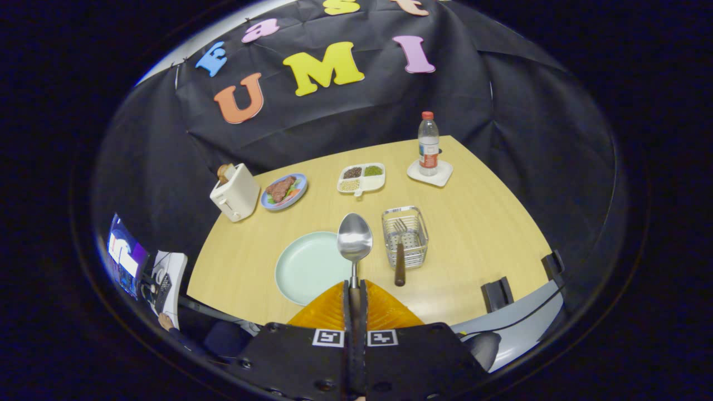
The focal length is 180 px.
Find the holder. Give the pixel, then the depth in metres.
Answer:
[405,236], 0.376 metres

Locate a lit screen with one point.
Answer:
(123, 256)

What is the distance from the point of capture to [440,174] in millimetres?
520

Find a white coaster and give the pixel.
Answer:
[440, 177]

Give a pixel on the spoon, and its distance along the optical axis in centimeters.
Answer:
(355, 240), 15.6 centimeters

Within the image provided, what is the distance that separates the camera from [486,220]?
362 millimetres

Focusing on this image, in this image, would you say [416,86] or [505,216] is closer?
[505,216]

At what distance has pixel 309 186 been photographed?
0.633 m

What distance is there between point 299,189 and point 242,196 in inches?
8.58

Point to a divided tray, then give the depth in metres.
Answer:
(361, 178), 0.584 metres

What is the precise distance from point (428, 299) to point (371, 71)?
3.255 feet

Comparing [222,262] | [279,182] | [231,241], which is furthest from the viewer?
[279,182]

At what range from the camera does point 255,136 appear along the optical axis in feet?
2.565

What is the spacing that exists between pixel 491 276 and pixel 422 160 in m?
0.407

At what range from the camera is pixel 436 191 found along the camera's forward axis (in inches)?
18.84

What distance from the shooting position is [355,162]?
703 mm

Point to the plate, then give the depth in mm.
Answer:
(306, 266), 372 mm

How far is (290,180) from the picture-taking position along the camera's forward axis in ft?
2.110

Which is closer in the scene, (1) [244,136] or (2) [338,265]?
(2) [338,265]

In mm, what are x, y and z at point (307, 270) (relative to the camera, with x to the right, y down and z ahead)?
(-121, 170, 363)

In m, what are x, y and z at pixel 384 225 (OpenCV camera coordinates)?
(0.041, 0.043, 0.320)

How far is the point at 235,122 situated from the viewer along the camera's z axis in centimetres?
69.6

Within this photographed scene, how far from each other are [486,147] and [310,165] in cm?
100.7
